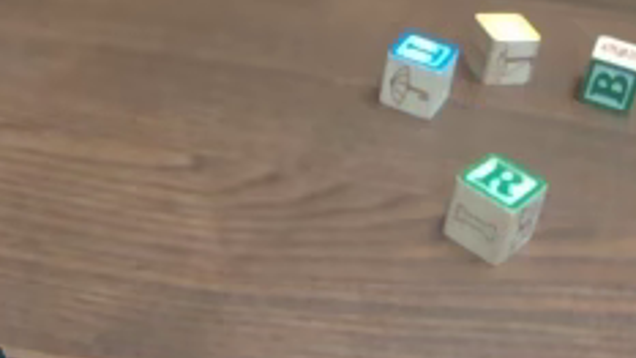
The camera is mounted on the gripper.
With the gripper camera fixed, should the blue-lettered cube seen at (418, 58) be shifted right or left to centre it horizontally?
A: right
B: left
B: left

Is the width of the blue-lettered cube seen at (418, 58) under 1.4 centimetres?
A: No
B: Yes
A: No

